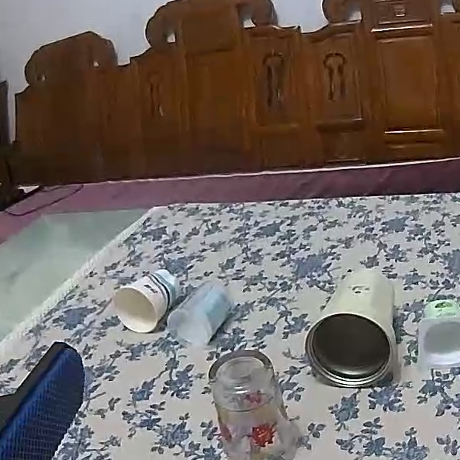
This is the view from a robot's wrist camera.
> From the camera's view, which of right or left makes the statement 'the cream steel tumbler lies to the ___ of the small green-and-white cup at column 445, row 331' true?
Left.
> If a robot mixed up left and right and fetched what it thought was the right one of the cream steel tumbler and the small green-and-white cup at column 445, row 331 in this image, which would it bring, the cream steel tumbler or the small green-and-white cup at column 445, row 331?
The cream steel tumbler.
> Suppose the lens faces south horizontally: is the white paper cup at column 145, row 299 more to the east or west of the image centre?
East.
